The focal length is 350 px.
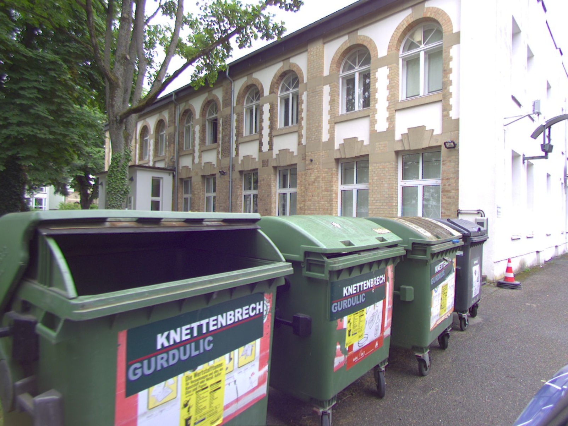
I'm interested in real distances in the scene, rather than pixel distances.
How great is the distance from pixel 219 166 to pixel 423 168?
9.22m

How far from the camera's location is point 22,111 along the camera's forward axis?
1189 centimetres

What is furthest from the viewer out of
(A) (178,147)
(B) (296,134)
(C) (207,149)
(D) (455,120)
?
(A) (178,147)

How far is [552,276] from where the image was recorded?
9.43m

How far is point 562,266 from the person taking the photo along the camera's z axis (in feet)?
39.1

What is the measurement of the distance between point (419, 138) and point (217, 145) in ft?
31.0

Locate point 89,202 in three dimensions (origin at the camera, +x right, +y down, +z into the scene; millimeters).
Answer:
(-688, -37, 1229)

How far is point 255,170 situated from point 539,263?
1063cm

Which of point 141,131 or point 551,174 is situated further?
point 141,131

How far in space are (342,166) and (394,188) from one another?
2124 mm

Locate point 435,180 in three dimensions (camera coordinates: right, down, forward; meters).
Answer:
(4.08, -0.83, 9.63)

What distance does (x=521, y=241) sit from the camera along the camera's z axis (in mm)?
10057

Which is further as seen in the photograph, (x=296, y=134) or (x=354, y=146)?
(x=296, y=134)

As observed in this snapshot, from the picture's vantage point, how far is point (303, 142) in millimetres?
12460

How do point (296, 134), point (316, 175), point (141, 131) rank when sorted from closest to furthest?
1. point (316, 175)
2. point (296, 134)
3. point (141, 131)

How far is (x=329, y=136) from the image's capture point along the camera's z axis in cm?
1168

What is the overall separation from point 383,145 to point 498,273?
4353 mm

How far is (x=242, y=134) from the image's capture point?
15143 mm

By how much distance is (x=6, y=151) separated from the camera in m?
11.3

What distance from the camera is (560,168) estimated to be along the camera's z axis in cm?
1537

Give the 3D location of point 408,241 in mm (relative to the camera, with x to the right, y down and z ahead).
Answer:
(1133, 251, 3240)

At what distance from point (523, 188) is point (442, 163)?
2.45 meters

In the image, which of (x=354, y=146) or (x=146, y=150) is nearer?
(x=354, y=146)
